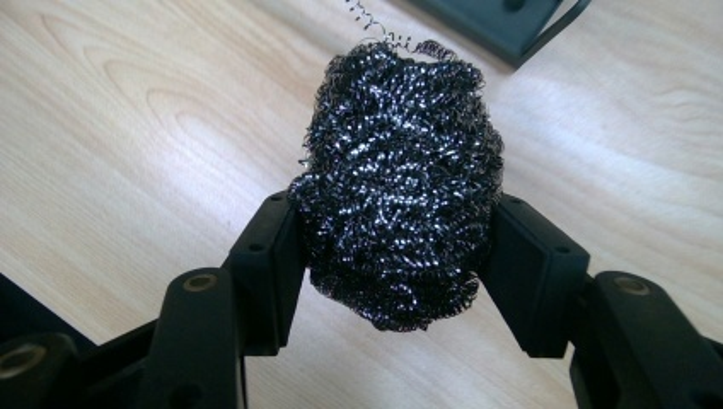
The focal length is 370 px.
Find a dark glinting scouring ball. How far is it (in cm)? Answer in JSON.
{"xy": [394, 193], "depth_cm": 7.2}
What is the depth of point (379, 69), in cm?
7.2
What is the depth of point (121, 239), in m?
0.209
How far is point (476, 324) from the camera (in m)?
0.192
